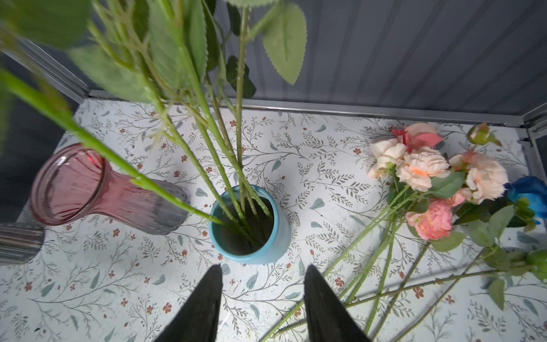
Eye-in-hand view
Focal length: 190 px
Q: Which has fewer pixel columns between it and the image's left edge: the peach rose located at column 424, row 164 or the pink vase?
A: The pink vase.
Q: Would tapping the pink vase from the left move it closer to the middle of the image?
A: Yes.
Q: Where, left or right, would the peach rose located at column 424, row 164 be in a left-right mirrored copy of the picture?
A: Left.
